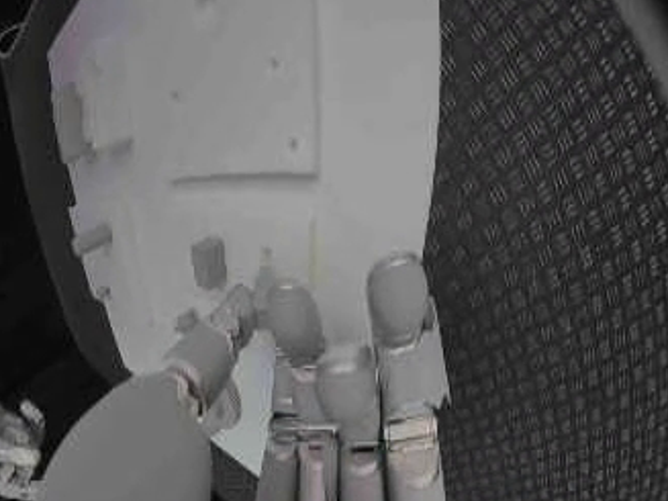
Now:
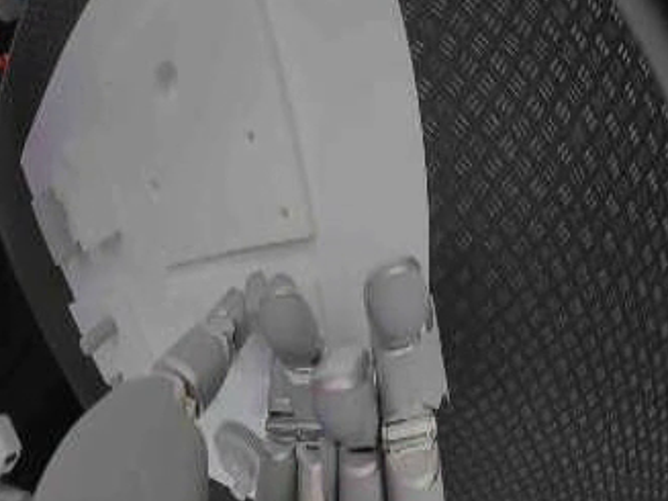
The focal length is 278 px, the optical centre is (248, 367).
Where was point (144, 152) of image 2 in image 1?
[170, 64]
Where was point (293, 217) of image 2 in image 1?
[301, 151]
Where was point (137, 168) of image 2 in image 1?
[161, 79]
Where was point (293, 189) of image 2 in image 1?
[305, 125]
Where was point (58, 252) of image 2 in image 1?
[67, 150]
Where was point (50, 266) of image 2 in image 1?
[56, 164]
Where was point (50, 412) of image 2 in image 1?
[33, 324]
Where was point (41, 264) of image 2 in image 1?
[49, 166]
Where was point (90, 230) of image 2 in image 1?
[103, 132]
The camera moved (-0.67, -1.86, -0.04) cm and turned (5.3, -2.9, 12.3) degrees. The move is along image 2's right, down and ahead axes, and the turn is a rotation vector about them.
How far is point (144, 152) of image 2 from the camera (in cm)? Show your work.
Match in image 1: (170, 64)
Lens distortion: too large to triangulate
Depth ≈ 14.6 cm
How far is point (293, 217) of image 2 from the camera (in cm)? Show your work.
Match in image 1: (301, 151)
Lens distortion: too large to triangulate
Depth ≈ 12.1 cm
